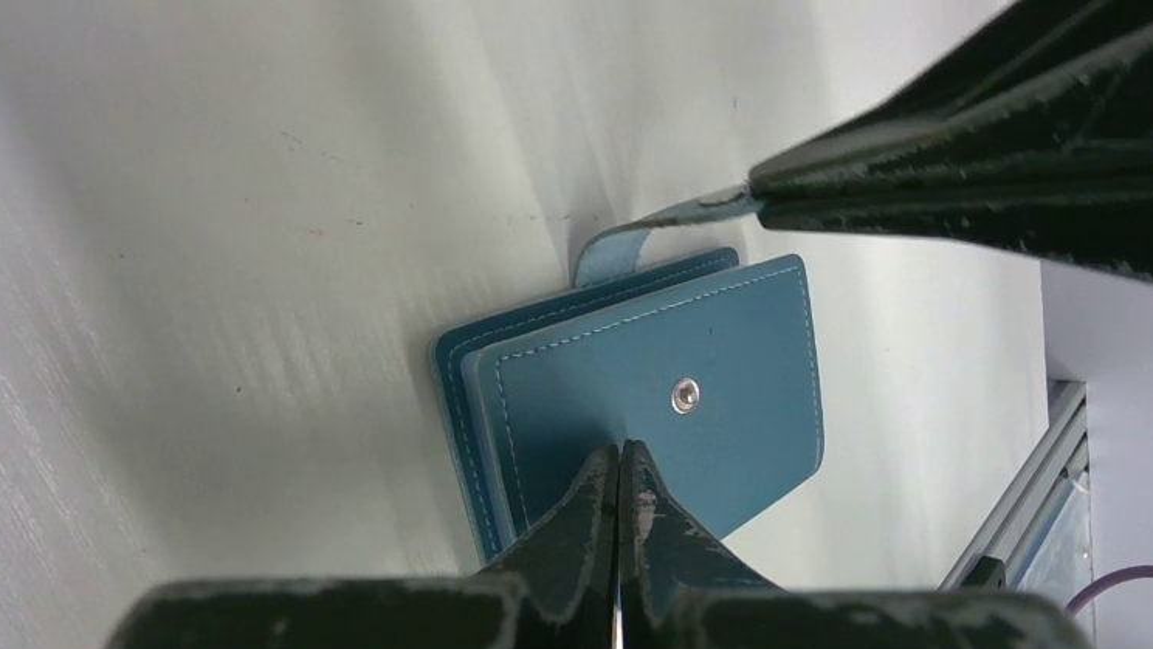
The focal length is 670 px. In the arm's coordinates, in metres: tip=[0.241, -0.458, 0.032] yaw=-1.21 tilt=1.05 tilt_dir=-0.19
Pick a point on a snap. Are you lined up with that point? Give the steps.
Snap: pixel (682, 398)
Where the gripper would land if lowered straight down: (553, 445)
Gap right in the picture ≈ 0.020 m
Gap up in the picture ≈ 0.012 m
Picture right, in the arm's axes = (cos(yaw), sin(yaw)) = (cos(-1.21), sin(-1.21)) = (0.353, -0.936)
Picture up, in the arm's axes = (-sin(yaw), cos(yaw)) = (0.936, 0.353)
Move = gap right * picture right + gap up * picture up = 0.020 * (0.353, -0.936) + 0.012 * (0.936, 0.353) = (0.018, -0.014) m
Goal = tip + move = (0.241, -0.458) + (0.018, -0.014) = (0.259, -0.472) m
Length of the move = sqrt(0.018^2 + (-0.014)^2) = 0.023 m
Lined up (within 0.02 m)? 0.023 >= 0.02, so no
